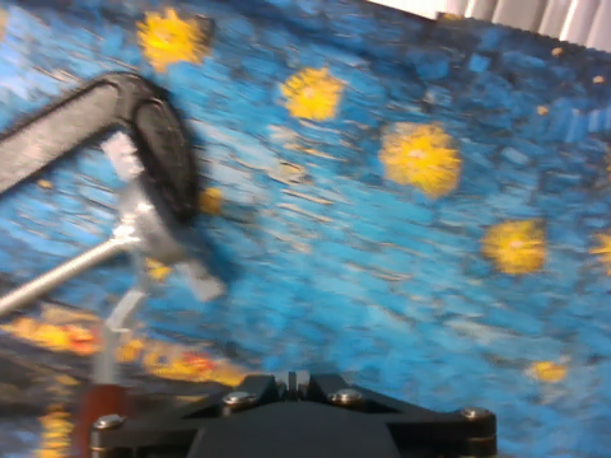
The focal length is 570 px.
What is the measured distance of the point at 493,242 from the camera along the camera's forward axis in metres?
0.482

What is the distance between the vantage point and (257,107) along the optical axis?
47.8 cm

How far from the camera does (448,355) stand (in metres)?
0.489

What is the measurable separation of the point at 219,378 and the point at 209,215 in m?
0.140

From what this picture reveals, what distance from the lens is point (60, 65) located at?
18.76 inches

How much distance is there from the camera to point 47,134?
46.9 centimetres

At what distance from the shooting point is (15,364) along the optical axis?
0.496 meters

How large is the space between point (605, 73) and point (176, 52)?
35.2 cm

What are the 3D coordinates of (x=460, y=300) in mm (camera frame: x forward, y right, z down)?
(486, 130, 61)

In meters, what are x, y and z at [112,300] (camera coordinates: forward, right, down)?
(0.491, -0.164, 0.061)

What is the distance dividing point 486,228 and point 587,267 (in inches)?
3.52

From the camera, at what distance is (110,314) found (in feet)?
1.613

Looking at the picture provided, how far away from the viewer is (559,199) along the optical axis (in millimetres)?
478

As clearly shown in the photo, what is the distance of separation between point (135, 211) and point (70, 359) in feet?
0.578

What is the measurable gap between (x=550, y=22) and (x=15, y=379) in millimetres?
538

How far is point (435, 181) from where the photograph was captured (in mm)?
479

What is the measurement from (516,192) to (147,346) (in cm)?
33.7

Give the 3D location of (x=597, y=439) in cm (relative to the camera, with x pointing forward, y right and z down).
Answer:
(49.2, 24.7, 17.8)
